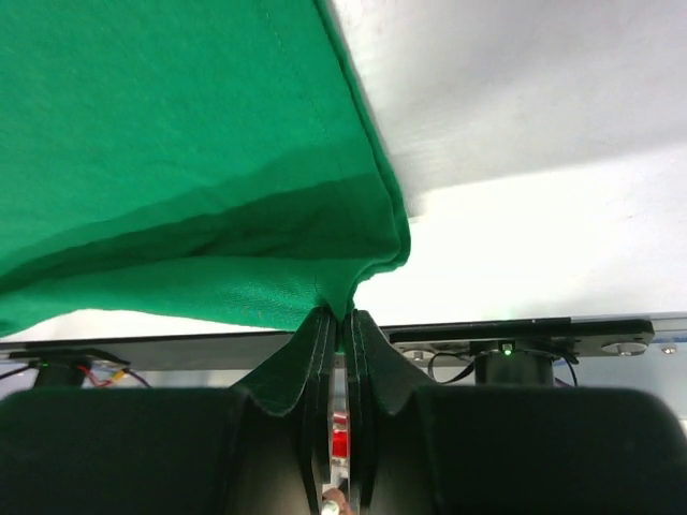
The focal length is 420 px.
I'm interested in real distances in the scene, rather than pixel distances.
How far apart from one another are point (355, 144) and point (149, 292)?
0.13 meters

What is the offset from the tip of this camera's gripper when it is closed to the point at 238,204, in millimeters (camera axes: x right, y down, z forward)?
(-42, -41, 36)

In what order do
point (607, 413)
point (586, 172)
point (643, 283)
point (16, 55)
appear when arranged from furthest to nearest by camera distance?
point (643, 283)
point (586, 172)
point (16, 55)
point (607, 413)

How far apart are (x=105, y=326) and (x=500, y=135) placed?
431mm

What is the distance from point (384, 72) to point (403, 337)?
10.66 inches

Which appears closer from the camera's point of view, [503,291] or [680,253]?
[680,253]

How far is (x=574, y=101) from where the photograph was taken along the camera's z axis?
0.421ft

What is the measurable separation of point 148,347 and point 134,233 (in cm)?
33.6

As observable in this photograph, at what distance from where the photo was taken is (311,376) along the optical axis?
8.3 cm

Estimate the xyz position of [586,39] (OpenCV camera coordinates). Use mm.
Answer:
(65, -57, 110)

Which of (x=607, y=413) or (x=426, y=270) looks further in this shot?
(x=426, y=270)

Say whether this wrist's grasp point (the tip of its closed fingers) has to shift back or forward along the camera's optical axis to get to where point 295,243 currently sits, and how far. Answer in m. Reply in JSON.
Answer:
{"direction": "forward", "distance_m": 0.047}

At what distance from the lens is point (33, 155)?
0.17m

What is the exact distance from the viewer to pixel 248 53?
0.398ft

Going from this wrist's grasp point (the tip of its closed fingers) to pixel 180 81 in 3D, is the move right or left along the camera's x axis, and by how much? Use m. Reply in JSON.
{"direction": "left", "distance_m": 0.048}

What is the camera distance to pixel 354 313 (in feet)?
0.43

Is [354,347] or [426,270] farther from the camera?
[426,270]

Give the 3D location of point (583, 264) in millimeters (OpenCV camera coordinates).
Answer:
(130, 5, 225)

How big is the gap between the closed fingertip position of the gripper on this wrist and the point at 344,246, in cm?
5.0

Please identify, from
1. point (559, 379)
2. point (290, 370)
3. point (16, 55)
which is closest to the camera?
point (290, 370)

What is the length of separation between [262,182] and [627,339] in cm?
29.2

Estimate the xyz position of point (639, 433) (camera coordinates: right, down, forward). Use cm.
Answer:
(2.1, 1.3, 3.0)

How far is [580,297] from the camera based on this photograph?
26.6cm

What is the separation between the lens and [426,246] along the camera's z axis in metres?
0.22

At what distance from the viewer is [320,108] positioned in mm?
137

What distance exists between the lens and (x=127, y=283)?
0.726ft

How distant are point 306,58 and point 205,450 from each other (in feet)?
0.38
